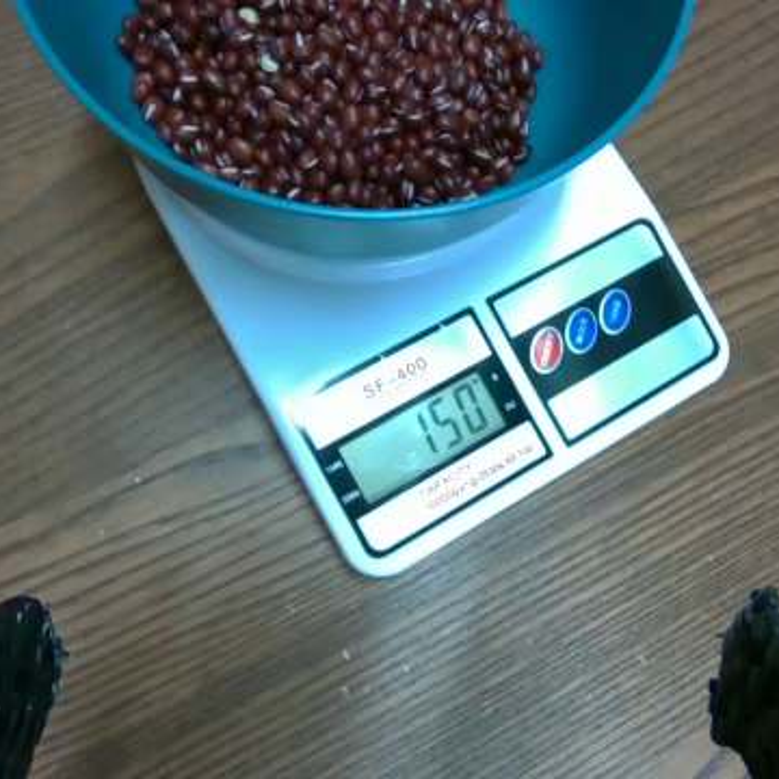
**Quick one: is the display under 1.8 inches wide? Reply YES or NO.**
YES

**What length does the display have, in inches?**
2.0

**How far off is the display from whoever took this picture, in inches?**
8.8

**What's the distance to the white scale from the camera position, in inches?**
9.0

